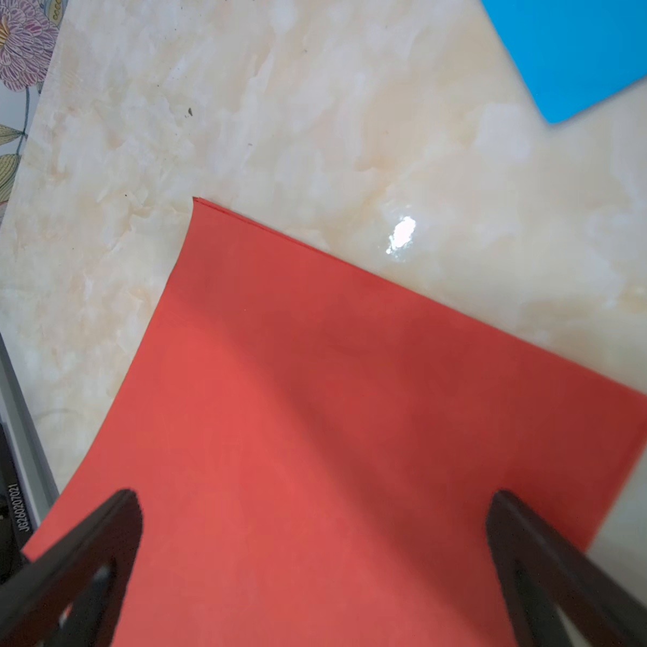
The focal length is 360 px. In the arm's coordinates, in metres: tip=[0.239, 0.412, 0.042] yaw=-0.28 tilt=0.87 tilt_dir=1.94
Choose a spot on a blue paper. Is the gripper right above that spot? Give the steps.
Blue paper: at (582, 48)
Where the gripper would land: (363, 497)
Error right in the image ≈ 0.069 m
Error up in the image ≈ 0.117 m
Image right, in the arm's axes = (cos(yaw), sin(yaw)) = (cos(-0.28), sin(-0.28)) = (0.961, -0.276)
Image up, in the arm's axes = (-sin(yaw), cos(yaw)) = (0.276, 0.961)
Move = error right × image right + error up × image up = 0.069 × (0.961, -0.276) + 0.117 × (0.276, 0.961) = (0.099, 0.093) m
New position = tip + move = (0.239, 0.412) + (0.099, 0.093) = (0.338, 0.505) m
Length of the move = √(0.099² + 0.093²) = 0.136 m
Lined up (within 0.02 m)? 0.136 ≥ 0.02, so no
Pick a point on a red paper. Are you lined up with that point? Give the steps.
Red paper: at (323, 419)
Where the gripper would land: (363, 497)
Error right in the image ≈ -0.015 m
Error up in the image ≈ 0.022 m
Image right, in the arm's axes = (cos(yaw), sin(yaw)) = (cos(-0.28), sin(-0.28)) = (0.961, -0.276)
Image up, in the arm's axes = (-sin(yaw), cos(yaw)) = (0.276, 0.961)
Move = error right × image right + error up × image up = -0.015 × (0.961, -0.276) + 0.022 × (0.276, 0.961) = (-0.008, 0.025) m
New position = tip + move = (0.239, 0.412) + (-0.008, 0.025) = (0.231, 0.437) m
Length of the move = √((-0.008)² + 0.025²) = 0.026 m
Lined up (within 0.02 m)? 0.026 ≥ 0.02, so no
